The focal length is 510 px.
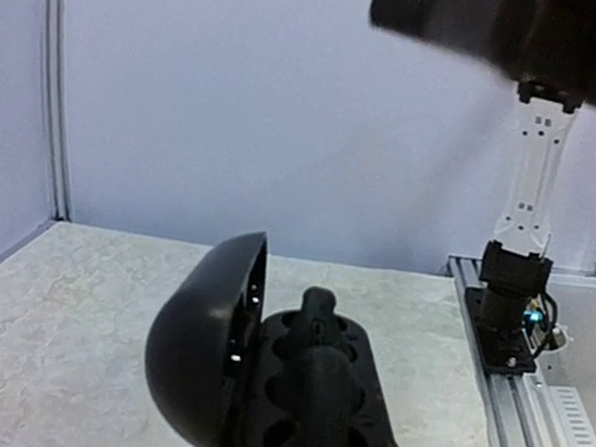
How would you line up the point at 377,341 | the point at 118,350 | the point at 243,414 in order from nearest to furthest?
the point at 243,414, the point at 118,350, the point at 377,341

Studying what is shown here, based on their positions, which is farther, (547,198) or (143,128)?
(143,128)

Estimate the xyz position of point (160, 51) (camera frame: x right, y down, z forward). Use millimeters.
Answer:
(-232, -286, 795)

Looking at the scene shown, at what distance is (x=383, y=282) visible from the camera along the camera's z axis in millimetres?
767

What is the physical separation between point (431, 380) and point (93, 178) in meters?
0.698

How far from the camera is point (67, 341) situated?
1.842 ft

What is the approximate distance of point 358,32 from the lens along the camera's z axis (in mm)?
733

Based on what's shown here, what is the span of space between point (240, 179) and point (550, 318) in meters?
0.544

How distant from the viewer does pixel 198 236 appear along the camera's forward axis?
0.911 m

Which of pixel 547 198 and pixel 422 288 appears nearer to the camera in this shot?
pixel 547 198

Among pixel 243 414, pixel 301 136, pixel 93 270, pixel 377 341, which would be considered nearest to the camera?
pixel 243 414

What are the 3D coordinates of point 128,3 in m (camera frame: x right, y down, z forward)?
(-0.288, -0.369, 0.772)

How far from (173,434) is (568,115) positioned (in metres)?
0.496

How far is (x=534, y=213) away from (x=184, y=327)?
539mm

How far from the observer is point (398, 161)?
0.800 meters

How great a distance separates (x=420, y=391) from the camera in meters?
0.538

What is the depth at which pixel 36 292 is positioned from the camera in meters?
0.648

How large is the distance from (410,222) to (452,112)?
19.6cm

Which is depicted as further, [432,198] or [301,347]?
[432,198]

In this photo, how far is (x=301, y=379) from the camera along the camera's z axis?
0.072 metres

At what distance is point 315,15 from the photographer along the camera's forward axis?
0.734 meters

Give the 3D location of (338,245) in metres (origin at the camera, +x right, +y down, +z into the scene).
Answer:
(0.070, 0.037, 0.870)

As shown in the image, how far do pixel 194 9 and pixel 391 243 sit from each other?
0.509 meters
